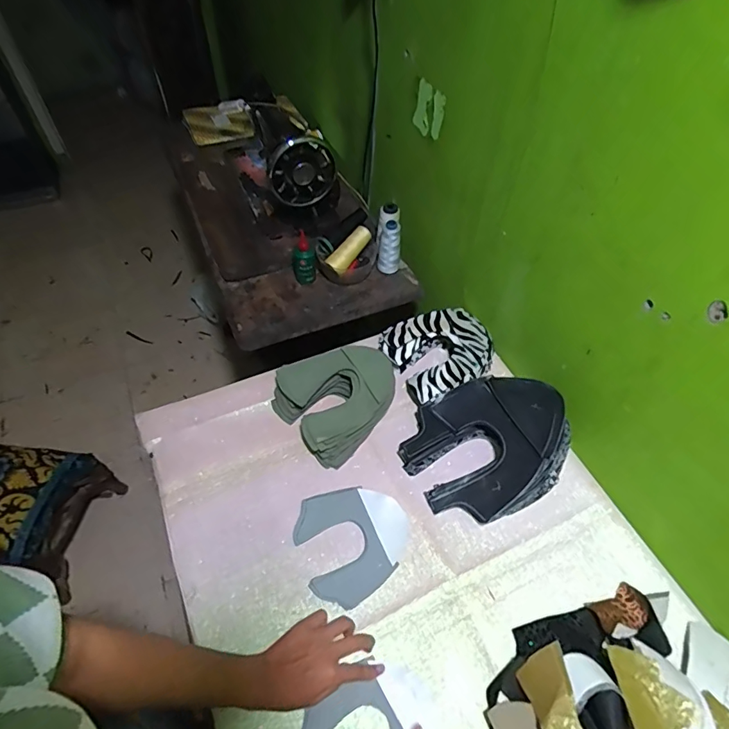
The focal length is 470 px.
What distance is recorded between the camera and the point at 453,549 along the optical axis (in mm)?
652

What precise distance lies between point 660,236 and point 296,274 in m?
0.635

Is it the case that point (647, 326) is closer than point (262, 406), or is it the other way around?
point (647, 326)

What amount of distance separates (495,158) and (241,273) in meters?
0.540

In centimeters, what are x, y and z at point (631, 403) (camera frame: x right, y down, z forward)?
(34.9, 5.1, 61.4)

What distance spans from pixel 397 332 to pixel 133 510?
3.920ft

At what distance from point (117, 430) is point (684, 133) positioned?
178.5 centimetres

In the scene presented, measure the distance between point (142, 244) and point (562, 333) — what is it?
214.5 cm

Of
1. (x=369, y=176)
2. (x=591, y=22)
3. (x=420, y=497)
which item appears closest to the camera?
(x=591, y=22)

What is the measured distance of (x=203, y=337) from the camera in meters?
1.886

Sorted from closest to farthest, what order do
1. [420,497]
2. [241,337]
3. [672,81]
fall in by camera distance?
[672,81] < [420,497] < [241,337]

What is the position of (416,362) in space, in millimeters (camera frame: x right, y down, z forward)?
(94, -4, 845)

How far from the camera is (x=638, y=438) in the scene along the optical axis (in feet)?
2.049

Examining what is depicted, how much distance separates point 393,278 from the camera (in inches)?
39.79

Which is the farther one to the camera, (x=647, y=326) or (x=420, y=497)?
(x=420, y=497)

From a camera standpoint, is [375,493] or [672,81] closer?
[672,81]

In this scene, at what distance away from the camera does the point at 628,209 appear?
53.2 cm

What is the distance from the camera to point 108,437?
1693 millimetres

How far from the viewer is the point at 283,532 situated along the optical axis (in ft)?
2.163

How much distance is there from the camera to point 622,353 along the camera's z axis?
602 millimetres

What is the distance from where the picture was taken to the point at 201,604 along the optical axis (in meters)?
0.605

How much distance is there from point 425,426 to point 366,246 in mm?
437

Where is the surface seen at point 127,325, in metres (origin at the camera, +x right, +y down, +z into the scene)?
(-1.019, -0.167, 2.015)
